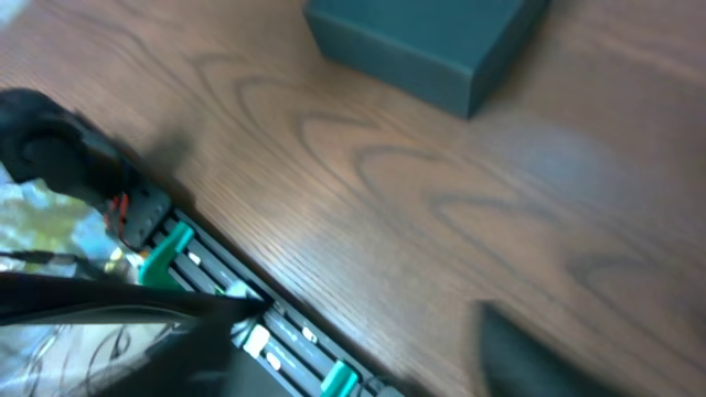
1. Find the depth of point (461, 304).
0.321 meters
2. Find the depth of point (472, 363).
0.304 meters
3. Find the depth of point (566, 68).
0.367 meters
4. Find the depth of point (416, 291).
0.335 meters
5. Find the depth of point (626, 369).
0.276 meters
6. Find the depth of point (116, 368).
0.386 meters
